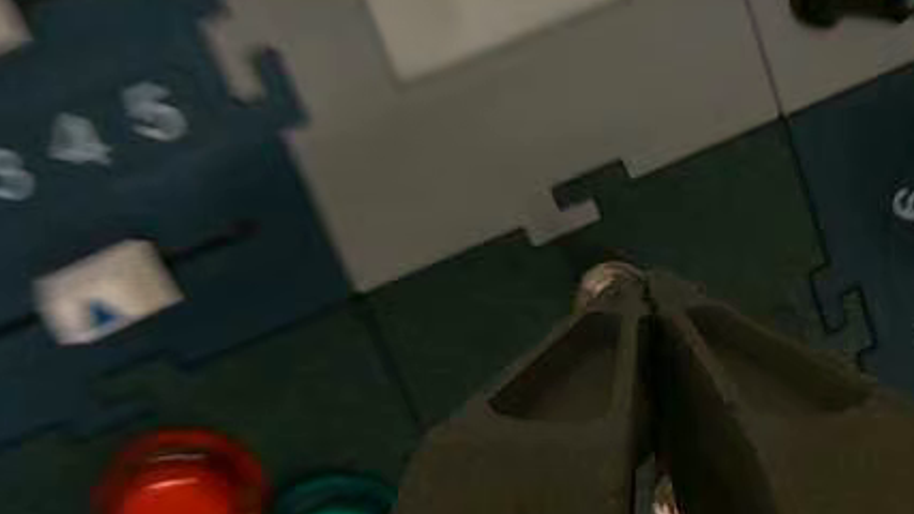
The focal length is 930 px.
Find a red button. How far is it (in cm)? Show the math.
Location: (180, 495)
Edges: (97, 503), (262, 503)
Span in pixels = 262 - 97 = 165 px
Actual span ≈ 3.1 cm
Depth = focal length · actual span / span in pixels = 930 · 3.1 / 165 = 17.5 cm
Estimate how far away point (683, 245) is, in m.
0.21
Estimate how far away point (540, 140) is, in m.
0.20
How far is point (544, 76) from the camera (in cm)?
19.3
